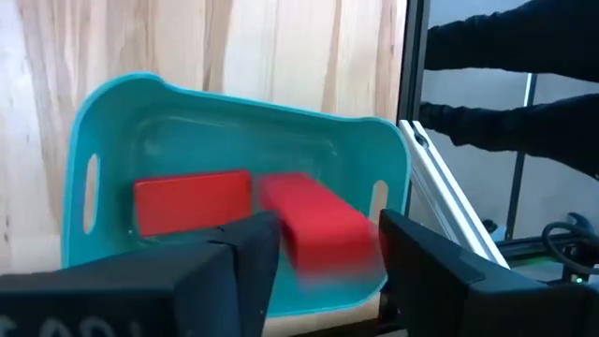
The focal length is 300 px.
In this image, the depth of the surface at (38, 145) is roughly 15.3 cm.
Of the pair the surface at (347, 236) and the surface at (351, 316), the one farther out is the surface at (351, 316).
A string stretched from the flat red block located at (192, 202) to the surface at (347, 236) would measure 10.0 cm.
The scene depth at the flat red block located at (192, 202) is 16.9 cm.
The estimated depth of the surface at (60, 92) from the camera is 15.4 cm.
The distance from the surface at (60, 92) to the surface at (38, 145) is 2.9 cm.
From where the picture was taken, the surface at (154, 202) is about 16.0 cm away.
